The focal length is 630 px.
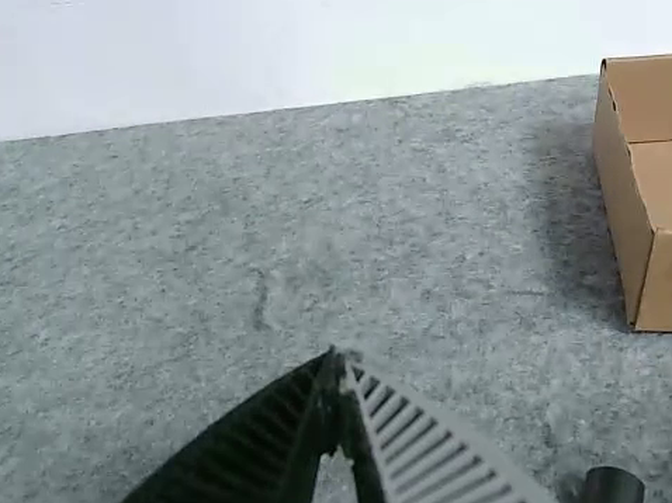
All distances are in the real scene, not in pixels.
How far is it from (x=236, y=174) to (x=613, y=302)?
0.238 meters

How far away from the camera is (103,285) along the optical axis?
336 mm

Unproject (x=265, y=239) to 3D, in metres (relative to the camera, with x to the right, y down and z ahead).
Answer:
(-0.038, -0.006, 0.343)

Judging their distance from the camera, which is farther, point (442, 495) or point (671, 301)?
point (671, 301)

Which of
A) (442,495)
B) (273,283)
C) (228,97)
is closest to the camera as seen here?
(442,495)

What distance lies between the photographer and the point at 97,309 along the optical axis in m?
0.321

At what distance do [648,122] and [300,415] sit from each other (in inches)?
11.94

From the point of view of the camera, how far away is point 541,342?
0.252 m

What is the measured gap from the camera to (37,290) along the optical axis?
1.123ft

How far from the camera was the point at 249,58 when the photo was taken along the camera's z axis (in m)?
0.444

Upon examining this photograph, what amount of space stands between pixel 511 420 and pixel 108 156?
0.341 metres

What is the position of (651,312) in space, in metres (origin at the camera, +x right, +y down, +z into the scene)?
(0.121, 0.023, 0.236)

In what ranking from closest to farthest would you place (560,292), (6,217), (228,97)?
1. (560,292)
2. (6,217)
3. (228,97)

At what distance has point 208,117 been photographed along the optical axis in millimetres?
476

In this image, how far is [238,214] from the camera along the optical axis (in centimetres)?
36.7

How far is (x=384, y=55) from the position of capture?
0.434 meters

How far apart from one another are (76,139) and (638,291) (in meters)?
0.405

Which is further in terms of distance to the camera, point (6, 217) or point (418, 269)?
point (6, 217)

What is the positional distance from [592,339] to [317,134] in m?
0.242

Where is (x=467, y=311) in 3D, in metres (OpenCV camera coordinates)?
(0.057, 0.026, 0.273)

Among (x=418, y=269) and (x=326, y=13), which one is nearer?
(x=418, y=269)

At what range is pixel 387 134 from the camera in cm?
41.1

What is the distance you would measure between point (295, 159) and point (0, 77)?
0.228 metres
